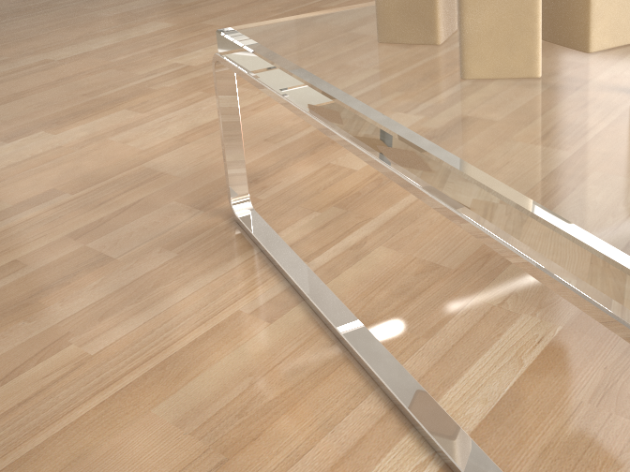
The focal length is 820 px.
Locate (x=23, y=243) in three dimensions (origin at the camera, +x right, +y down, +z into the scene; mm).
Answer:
(-361, 9, 1036)

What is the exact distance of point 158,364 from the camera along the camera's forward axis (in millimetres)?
797

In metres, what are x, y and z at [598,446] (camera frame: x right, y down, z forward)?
(0.21, 0.16, 0.66)

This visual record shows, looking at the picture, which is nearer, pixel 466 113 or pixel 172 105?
pixel 466 113

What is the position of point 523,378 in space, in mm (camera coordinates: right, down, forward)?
(178, 120, 739)

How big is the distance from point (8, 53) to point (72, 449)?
1.46m

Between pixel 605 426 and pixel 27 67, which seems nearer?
pixel 605 426

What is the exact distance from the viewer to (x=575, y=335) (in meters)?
0.79

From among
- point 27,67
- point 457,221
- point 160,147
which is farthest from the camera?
point 27,67

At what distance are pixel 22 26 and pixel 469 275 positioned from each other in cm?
173

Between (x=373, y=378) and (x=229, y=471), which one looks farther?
(x=373, y=378)

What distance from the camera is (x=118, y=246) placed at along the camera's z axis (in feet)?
3.31

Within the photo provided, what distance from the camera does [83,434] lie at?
28.5 inches

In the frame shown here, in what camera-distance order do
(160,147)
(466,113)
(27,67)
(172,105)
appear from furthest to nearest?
(27,67) → (172,105) → (160,147) → (466,113)

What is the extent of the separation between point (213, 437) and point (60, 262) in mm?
376

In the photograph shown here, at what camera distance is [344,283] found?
896 millimetres

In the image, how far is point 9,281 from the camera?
0.96 meters

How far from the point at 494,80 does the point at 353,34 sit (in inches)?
8.7

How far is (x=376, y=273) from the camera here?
91cm

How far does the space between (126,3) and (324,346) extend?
6.07 feet

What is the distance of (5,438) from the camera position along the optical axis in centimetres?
73

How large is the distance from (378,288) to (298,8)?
1399 mm

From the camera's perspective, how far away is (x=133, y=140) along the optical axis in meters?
1.33
